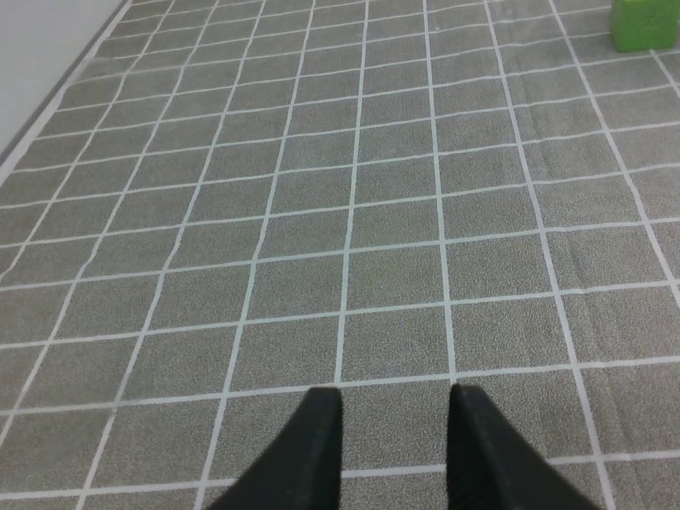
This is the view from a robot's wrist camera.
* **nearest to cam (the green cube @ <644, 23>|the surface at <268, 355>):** surface at <268, 355>
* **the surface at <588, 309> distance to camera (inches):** 10.7
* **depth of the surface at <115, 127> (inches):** 18.7
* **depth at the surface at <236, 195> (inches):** 15.1
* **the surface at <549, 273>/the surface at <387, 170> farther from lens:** surface at <387, 170>
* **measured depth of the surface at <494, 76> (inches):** 16.8
